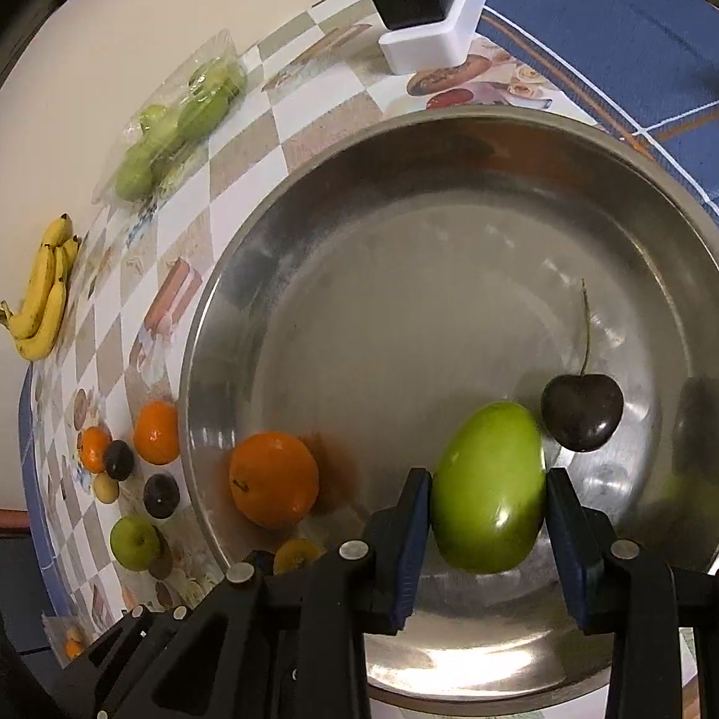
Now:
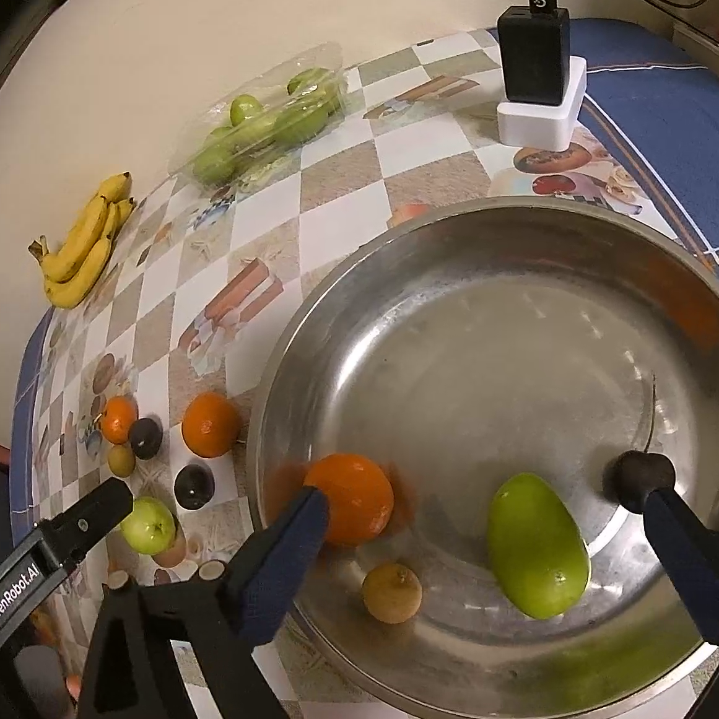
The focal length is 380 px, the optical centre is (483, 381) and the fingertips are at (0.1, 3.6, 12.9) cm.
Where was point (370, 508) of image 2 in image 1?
[289, 485]
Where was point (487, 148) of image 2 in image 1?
[379, 83]
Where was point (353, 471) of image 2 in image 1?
[270, 450]
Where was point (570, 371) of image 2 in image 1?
[486, 295]
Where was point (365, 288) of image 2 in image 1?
[258, 257]
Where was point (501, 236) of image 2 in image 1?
[384, 163]
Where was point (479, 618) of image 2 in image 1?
[431, 589]
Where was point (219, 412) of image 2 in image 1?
[163, 417]
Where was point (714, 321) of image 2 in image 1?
[645, 200]
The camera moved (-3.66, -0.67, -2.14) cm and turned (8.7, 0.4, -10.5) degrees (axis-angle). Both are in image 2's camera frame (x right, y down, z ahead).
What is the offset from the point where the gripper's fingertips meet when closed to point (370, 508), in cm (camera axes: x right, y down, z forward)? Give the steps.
Same point in image 1: (289, 485)
Lens distortion: too large to triangulate
Estimated depth ≈ 14.0 cm
Right of the camera ≈ -4.5 cm
Down from the camera ≈ 5.0 cm
Offset = (right, down, depth) − fingertips = (-4.5, 5.0, 14.0) − (0.1, 3.6, 12.9) = (-4.6, 1.4, 1.1) cm
Between the fingers? maybe
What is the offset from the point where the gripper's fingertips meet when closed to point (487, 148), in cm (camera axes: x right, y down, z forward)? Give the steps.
Same point in image 1: (379, 83)
Lens distortion: too large to triangulate
Estimated depth ≈ 23.0 cm
Right of the camera ≈ 0.3 cm
Down from the camera ≈ -16.3 cm
Offset = (right, down, depth) − fingertips = (0.3, -16.3, 23.0) − (0.1, 3.6, 12.9) = (0.2, -19.9, 10.1) cm
Between the fingers? no
